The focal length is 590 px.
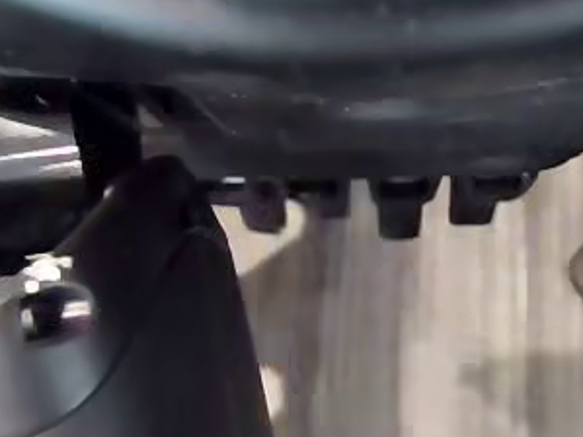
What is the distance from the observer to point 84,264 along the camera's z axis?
0.05 m

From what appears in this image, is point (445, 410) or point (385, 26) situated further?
point (445, 410)

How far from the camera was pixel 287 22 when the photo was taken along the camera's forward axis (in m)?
0.05

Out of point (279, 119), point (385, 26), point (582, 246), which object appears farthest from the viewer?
point (582, 246)

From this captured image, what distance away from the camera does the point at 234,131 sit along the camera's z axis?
79 mm

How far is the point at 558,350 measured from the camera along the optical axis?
0.54 m

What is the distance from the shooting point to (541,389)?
0.53 m

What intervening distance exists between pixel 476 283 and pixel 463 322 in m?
0.04

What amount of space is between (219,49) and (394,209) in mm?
74

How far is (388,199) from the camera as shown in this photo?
0.374ft

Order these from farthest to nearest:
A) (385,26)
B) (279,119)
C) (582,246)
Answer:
(582,246) > (279,119) > (385,26)

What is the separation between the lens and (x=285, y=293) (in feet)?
1.99

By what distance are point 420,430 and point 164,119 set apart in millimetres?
543

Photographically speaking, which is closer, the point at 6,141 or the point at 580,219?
the point at 6,141

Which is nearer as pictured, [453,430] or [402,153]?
[402,153]

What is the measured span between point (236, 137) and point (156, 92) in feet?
0.05

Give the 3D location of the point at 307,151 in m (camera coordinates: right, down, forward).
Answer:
(0.002, -0.009, 0.082)

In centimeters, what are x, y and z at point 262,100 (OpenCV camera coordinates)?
(-0.3, -1.3, 6.3)

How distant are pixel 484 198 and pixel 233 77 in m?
0.07

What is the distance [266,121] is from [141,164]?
16 mm

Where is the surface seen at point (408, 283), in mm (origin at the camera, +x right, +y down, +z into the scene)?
(116, 65, 578)

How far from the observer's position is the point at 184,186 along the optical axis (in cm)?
6.9

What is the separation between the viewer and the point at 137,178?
6.5 cm
